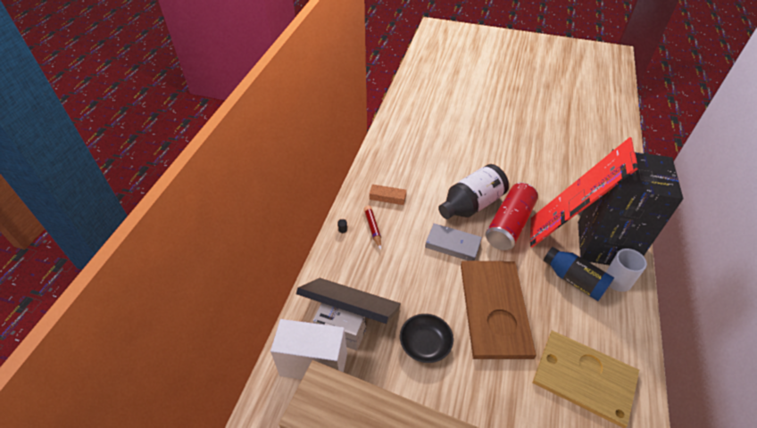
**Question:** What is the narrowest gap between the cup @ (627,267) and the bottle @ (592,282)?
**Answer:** 0.2 inches

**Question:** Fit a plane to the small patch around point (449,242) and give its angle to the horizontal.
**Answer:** 0 degrees

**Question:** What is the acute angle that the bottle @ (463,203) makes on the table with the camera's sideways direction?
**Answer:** 38 degrees

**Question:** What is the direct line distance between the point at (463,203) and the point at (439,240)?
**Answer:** 3.1 inches

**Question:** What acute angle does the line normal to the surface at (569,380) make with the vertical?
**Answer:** 0 degrees

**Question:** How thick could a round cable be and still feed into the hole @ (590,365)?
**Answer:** 1.3 inches

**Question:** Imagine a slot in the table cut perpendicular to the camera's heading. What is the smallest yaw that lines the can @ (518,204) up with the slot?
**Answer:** 59 degrees

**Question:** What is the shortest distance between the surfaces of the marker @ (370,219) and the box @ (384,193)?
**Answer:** 1.0 inches

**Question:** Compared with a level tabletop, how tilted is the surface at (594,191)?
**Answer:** 65 degrees

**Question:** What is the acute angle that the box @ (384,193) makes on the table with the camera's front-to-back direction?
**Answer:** 77 degrees

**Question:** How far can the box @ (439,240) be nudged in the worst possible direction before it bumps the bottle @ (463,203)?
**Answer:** 0.5 inches

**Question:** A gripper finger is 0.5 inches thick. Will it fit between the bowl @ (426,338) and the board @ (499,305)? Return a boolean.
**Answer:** true

